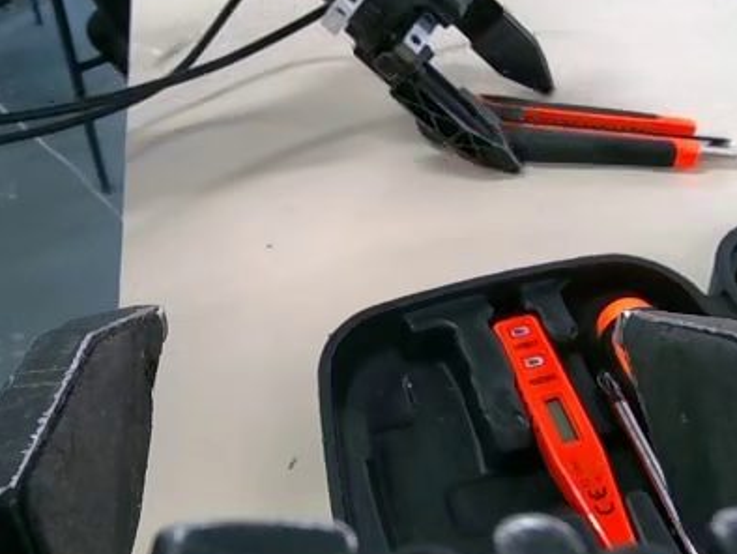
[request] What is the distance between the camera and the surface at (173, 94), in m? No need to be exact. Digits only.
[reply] 0.44
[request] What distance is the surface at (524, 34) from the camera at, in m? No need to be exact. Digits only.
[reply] 0.40
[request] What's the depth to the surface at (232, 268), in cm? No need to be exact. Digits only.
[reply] 33
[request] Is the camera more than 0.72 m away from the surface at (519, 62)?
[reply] no
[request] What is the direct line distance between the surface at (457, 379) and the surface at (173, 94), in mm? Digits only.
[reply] 265
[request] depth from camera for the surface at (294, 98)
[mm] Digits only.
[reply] 427
